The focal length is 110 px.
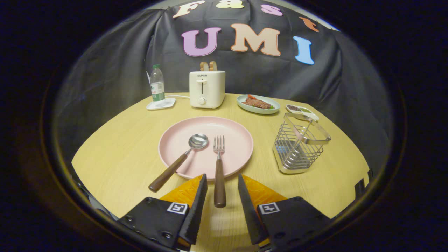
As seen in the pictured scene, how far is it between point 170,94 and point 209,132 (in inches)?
20.56

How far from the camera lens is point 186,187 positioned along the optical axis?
0.107 metres

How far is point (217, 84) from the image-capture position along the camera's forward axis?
1.229 feet

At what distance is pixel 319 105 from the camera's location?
692mm

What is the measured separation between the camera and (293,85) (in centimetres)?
65.7

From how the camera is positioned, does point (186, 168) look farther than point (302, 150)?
No

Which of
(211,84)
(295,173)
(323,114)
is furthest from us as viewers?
(323,114)

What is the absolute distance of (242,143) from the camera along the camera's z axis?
257 mm

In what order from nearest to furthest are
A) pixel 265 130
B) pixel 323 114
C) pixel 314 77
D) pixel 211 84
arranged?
pixel 265 130 → pixel 211 84 → pixel 314 77 → pixel 323 114

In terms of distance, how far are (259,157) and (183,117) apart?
0.926 feet

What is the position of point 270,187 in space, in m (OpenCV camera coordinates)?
(0.079, 0.115, 0.168)

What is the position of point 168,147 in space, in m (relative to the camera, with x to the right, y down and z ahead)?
(-0.129, 0.042, 0.230)

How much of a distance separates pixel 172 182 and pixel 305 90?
0.958 m

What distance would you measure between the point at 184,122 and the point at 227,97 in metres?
0.370

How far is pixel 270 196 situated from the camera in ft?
0.284

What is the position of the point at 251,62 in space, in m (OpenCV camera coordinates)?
(0.165, -0.517, 0.616)

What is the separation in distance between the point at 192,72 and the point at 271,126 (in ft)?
1.157

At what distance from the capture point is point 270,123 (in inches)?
14.80

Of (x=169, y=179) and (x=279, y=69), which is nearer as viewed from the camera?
(x=169, y=179)

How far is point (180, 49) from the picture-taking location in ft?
1.876

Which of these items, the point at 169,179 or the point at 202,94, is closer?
the point at 169,179

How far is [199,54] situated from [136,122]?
0.650m

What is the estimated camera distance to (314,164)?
0.205 meters
